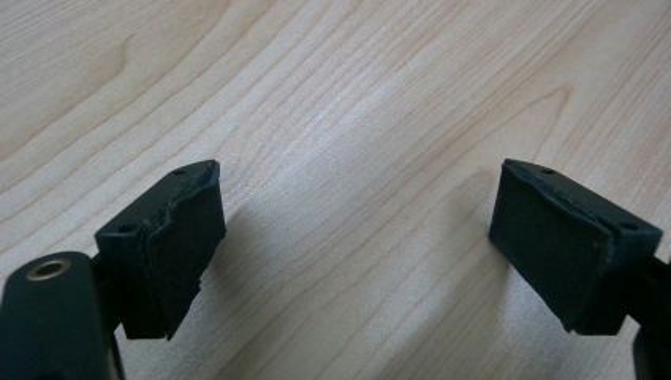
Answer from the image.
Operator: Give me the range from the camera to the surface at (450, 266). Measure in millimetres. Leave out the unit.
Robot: 98
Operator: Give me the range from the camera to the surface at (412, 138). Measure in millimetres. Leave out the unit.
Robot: 114
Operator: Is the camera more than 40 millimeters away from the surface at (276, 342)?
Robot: Yes
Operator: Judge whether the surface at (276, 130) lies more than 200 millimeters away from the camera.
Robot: No
